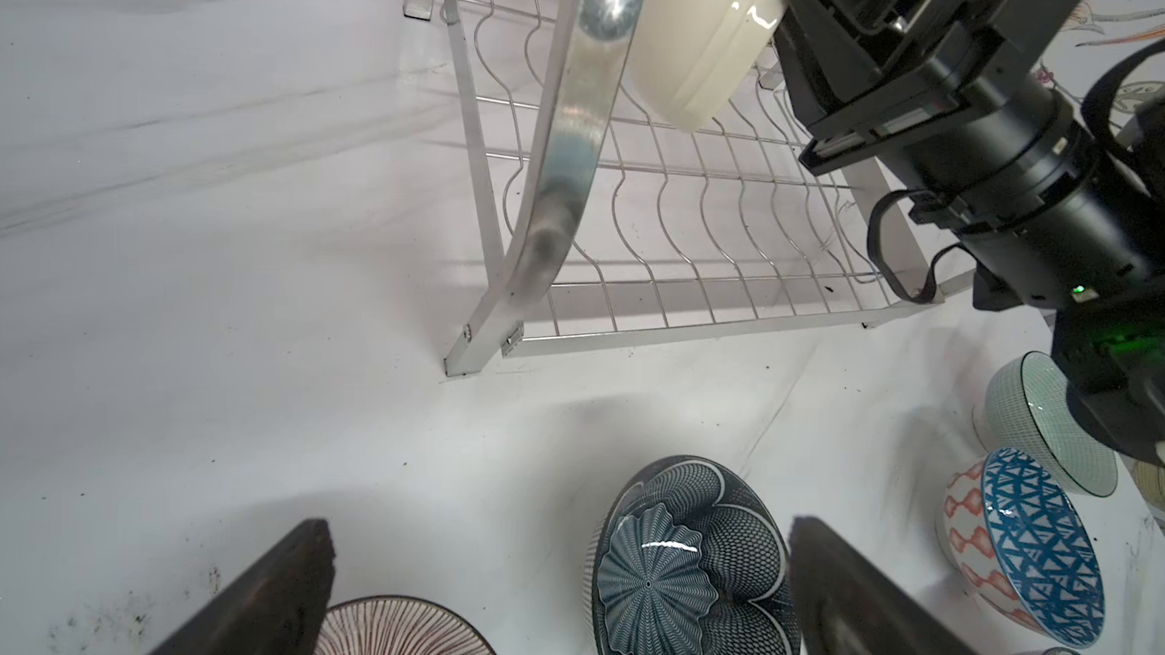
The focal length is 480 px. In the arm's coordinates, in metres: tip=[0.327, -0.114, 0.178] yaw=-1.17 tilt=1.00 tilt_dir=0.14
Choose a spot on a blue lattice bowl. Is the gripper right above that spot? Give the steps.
Blue lattice bowl: pixel (684, 576)
Where the gripper would land: (428, 548)
Gap right in the image ≈ 0.139 m
Gap up in the image ≈ -0.015 m
Image right, in the arm's axes = (cos(yaw), sin(yaw)) = (cos(-1.17), sin(-1.17)) = (0.390, -0.921)
Image up, in the arm's axes = (-sin(yaw), cos(yaw)) = (0.921, 0.390)
Move = gap right · image right + gap up · image up = 0.139 · (0.390, -0.921) + (-0.015) · (0.921, 0.390) = (0.040, -0.134) m
New position = tip + move = (0.327, -0.114) + (0.040, -0.134) = (0.367, -0.248) m
Length of the move = √(0.040² + (-0.134)²) = 0.140 m
Lined up (within 0.02 m)? 0.140 ≥ 0.02, so no
